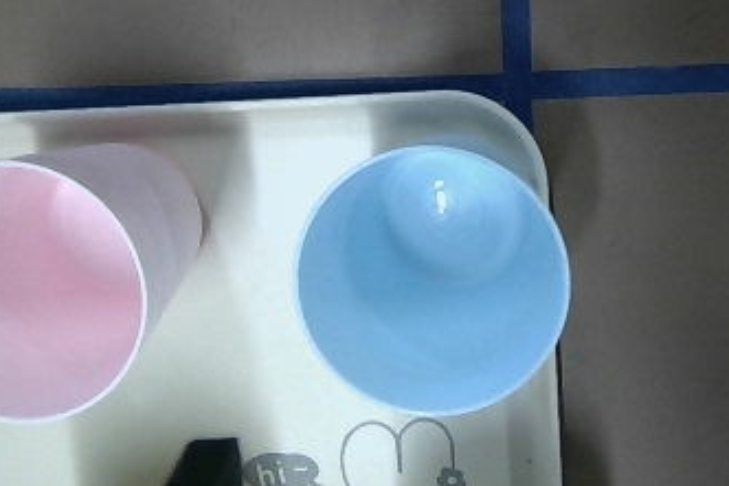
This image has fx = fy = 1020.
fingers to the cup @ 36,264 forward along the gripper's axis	18.1 cm.
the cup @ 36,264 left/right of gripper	Left.
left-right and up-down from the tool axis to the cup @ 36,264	Left by 16.5 cm; down by 2.2 cm.
